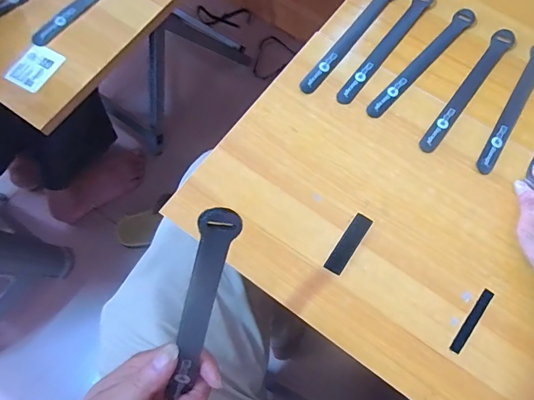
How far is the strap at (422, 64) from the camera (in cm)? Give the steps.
Edge pixels: (367, 115), (471, 10)
Physical span ≈ 18.4 cm
Apparent span = √((471 − 367)² + (115 − 10)²) = 148 px
Focal length ≈ 380 px
Distance from the camera = focal length × physical span ÷ apparent span = 380 × 18.4 ÷ 148 = 47.2 cm
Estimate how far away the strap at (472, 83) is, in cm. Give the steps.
Edge pixels: (510, 30), (421, 149)
Physical span ≈ 18.0 cm
Apparent span = √((510 − 421)² + (149 − 30)²) = 149 px
Distance from the camera = focal length × physical span ÷ apparent span = 380 × 18.0 ÷ 149 = 45.9 cm
